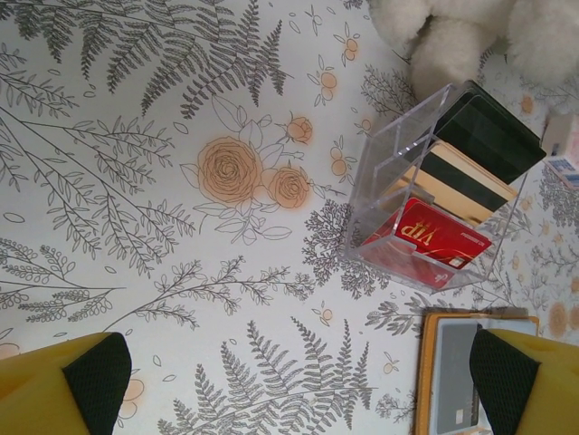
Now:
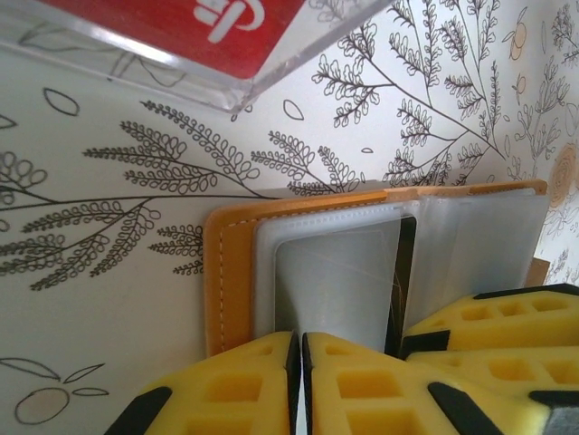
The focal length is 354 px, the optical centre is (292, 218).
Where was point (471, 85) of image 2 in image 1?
[498, 280]
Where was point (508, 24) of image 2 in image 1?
[510, 257]
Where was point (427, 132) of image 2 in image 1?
[482, 298]
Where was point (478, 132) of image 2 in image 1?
[503, 298]
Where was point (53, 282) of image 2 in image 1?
[395, 334]
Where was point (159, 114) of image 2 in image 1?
[416, 294]
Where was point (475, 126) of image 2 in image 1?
[501, 295]
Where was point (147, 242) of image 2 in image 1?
[411, 327]
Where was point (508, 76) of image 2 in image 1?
[513, 275]
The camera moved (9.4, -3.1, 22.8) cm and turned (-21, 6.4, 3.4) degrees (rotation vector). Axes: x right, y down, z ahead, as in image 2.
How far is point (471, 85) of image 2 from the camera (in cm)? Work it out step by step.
Match in image 1: (498, 280)
Lens distortion: small
Without the rotation = (498, 280) rotated by (21, -6.4, -3.4) degrees = (449, 138)
Parallax in y = 138 - 85 = 53 px
Pixels from centre = 138 - 218 = -80 px
Depth = (focal length * move down - pixels from centre * move ahead) / parallax = (354 * (-3.1) - (-80) * 22.8) / 53 = (-1097.4 - (-1824)) / 53 = 726.6 / 53 = 13.7 cm
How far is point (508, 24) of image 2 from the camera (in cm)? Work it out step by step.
Match in image 1: (510, 257)
Lens distortion: small
Without the rotation = (510, 257) rotated by (21, -6.4, -3.4) degrees = (463, 115)
Parallax in y = 115 - 24 = 91 px
Pixels from centre = 115 - 218 = -103 px
Depth = (focal length * move down - pixels from centre * move ahead) / parallax = (354 * (-3.1) - (-103) * 22.8) / 91 = (-1097.4 - (-2348.4)) / 91 = 1251 / 91 = 13.7 cm
